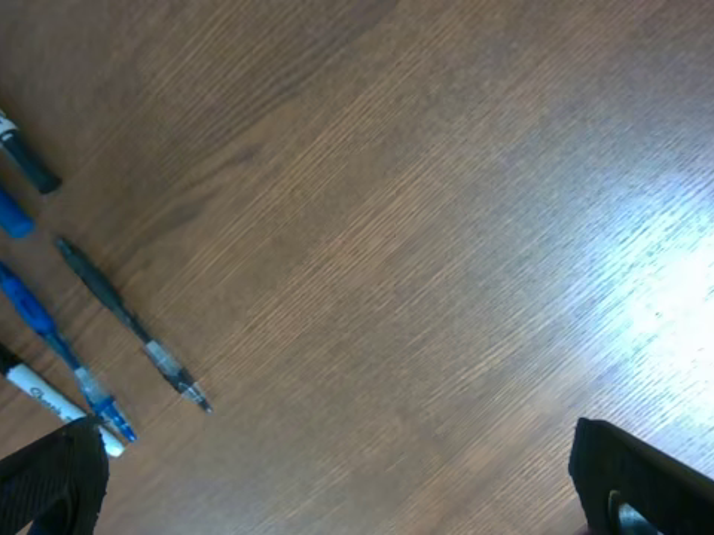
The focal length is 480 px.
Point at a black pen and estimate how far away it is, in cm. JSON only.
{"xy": [171, 369], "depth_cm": 30.6}
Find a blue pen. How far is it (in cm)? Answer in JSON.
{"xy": [39, 320], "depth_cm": 30.1}
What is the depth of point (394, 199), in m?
0.28
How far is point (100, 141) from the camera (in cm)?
29.1
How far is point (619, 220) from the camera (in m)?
0.27
